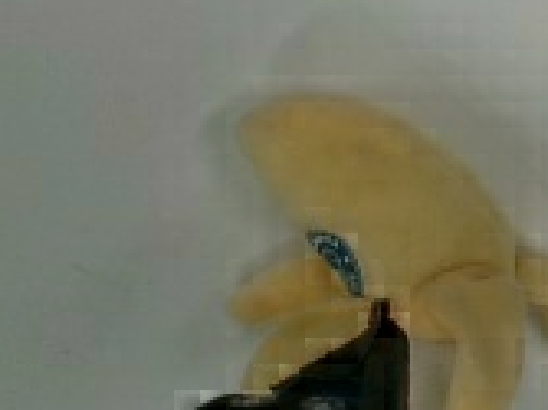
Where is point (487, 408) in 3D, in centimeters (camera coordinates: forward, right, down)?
(25.8, 5.5, 5.3)

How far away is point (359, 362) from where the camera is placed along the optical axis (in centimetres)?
13.7

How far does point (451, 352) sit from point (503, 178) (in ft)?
0.16

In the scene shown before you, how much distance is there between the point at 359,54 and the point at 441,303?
71 mm

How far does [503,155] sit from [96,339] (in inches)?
4.71

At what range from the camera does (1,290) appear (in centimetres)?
29.1

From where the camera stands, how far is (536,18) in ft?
0.86

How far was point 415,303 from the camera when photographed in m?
0.26

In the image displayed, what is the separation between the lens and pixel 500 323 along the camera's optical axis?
0.840 ft

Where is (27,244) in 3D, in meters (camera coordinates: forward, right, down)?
(0.290, -0.066, 0.010)

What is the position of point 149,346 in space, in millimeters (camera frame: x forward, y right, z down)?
(282, -33, 38)

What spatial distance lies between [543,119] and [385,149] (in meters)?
0.04

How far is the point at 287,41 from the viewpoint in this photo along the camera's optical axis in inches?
10.88

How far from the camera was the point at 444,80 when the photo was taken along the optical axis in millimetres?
268

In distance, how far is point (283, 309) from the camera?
273 millimetres

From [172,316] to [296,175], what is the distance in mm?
51

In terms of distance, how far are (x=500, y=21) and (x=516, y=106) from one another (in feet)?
0.08

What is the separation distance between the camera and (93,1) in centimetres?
28.8
